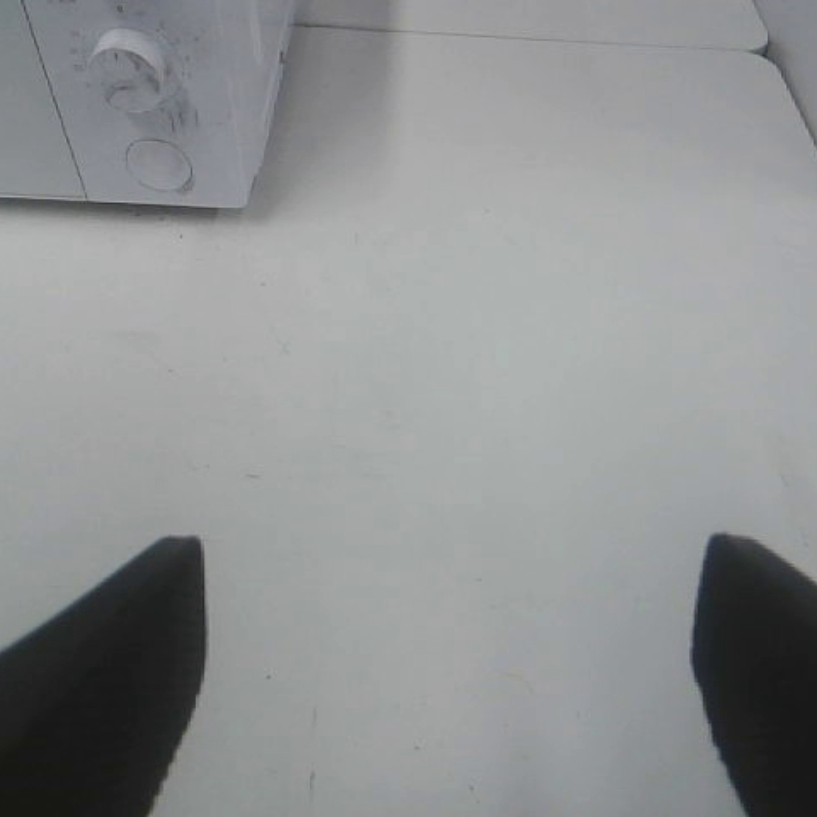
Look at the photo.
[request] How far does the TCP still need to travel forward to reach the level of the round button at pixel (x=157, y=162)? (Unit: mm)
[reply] 395 millimeters.
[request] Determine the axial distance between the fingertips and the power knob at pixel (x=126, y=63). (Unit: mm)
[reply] Roughly 345 millimeters ahead of the tips.
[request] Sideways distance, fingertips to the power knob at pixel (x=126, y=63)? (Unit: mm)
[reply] About 152 millimeters to the left, I think.
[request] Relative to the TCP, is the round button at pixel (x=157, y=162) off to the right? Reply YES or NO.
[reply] NO
